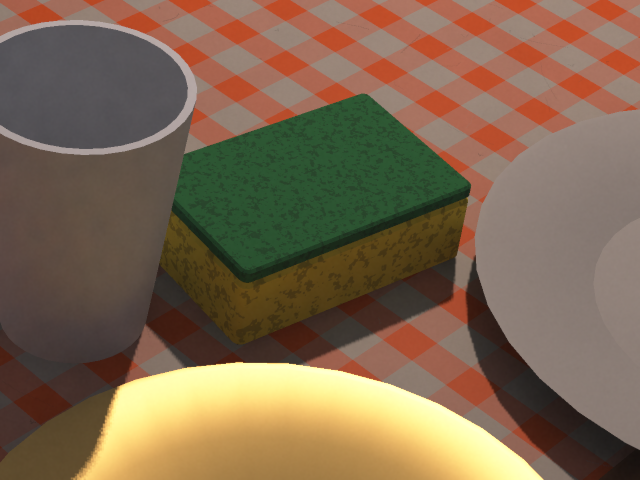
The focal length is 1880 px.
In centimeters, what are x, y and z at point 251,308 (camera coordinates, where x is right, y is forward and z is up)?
(-2.4, 66.0, -2.4)

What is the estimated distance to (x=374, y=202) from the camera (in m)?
0.684

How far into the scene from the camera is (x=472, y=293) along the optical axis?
70.7 centimetres

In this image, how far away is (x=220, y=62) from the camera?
80.6 centimetres

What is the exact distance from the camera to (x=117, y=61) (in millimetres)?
644

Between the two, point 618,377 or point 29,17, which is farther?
point 29,17

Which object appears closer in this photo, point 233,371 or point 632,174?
point 233,371

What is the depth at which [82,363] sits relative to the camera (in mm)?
655

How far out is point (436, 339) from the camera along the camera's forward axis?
2.249 ft

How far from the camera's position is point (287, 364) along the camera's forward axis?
64.2 centimetres

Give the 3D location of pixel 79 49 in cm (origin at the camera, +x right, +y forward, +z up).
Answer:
(-8.2, 64.3, 6.5)

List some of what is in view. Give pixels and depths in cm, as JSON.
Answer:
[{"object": "sponge", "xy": [309, 216], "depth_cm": 67.4}]

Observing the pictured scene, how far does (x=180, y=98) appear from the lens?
2.055 ft

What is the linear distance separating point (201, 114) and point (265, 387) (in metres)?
0.176

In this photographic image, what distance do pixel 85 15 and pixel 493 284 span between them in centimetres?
24.3

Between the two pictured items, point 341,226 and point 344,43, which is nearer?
point 341,226

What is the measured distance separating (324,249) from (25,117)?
0.374ft

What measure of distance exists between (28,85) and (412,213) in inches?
5.76
